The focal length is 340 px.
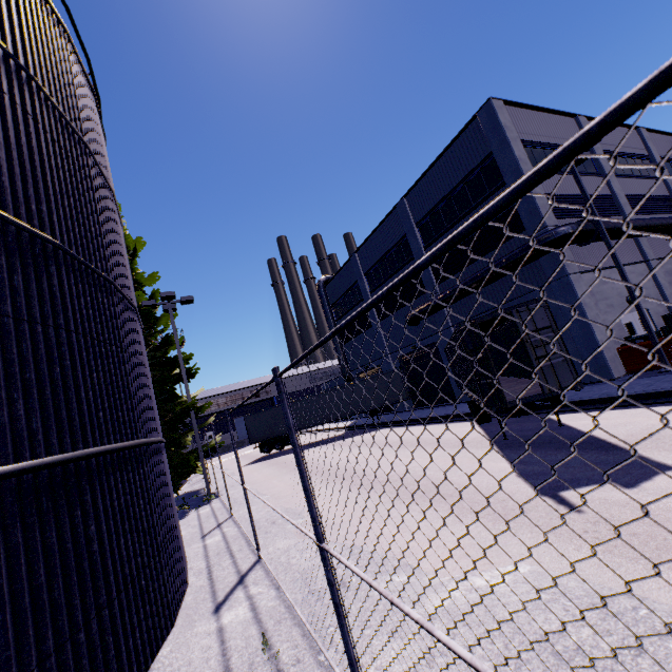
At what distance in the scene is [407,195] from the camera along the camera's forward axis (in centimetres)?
2428

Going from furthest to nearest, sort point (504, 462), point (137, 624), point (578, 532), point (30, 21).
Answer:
point (504, 462), point (30, 21), point (578, 532), point (137, 624)

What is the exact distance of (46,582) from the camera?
347cm

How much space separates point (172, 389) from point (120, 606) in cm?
1551

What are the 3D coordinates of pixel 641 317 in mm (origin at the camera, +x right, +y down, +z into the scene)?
(12506, -783, 13815)

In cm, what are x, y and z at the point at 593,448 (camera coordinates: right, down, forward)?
(605, 265, 793)

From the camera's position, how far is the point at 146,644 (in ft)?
15.0

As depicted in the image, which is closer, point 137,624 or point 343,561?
point 343,561

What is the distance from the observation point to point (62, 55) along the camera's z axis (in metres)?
7.07

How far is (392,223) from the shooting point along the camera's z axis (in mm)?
26250

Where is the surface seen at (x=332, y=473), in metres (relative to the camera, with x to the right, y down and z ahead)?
(-0.13, 5.60, 13.81)

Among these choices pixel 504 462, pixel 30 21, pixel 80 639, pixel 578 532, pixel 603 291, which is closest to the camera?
pixel 80 639

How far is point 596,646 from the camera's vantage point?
298 centimetres

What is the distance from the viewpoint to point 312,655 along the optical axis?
3.86m

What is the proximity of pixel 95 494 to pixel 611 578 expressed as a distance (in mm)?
6323

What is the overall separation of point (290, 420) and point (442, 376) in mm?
23403

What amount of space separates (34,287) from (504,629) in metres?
6.79

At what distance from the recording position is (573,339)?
16.0 metres

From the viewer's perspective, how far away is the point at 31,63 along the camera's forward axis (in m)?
5.69

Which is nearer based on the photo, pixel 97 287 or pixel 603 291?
pixel 97 287

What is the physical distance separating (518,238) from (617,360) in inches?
290

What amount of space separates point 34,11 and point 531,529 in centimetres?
1268

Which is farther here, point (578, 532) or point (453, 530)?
point (453, 530)
